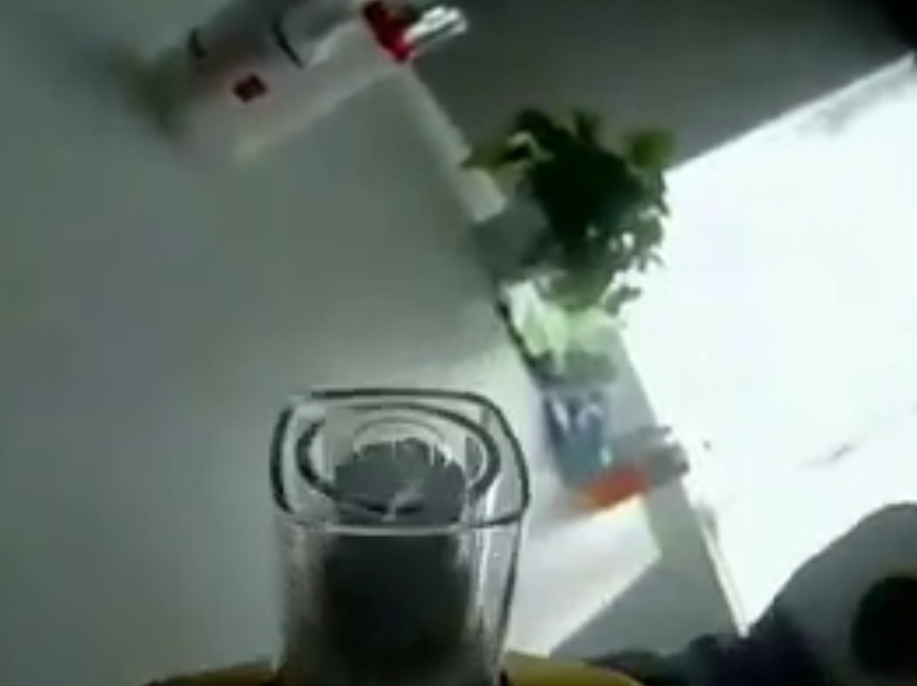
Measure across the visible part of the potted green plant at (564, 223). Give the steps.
Physical span ≈ 34.2 cm
Edge pixels: (559, 306), (571, 114)
Apparent span = sqrt((571 - 559)^2 + (306 - 114)^2) = 192 px
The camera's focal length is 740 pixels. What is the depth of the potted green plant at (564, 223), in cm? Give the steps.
Distance from the camera = focal length * physical span / apparent span = 740 * 34.2 / 192 = 131.8 cm
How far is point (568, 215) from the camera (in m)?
1.22
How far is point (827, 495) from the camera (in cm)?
217.1
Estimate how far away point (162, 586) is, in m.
0.23
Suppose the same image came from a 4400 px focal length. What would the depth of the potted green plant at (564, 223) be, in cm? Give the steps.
Distance from the camera = focal length * physical span / apparent span = 4400 * 34.2 / 192 = 783.8 cm
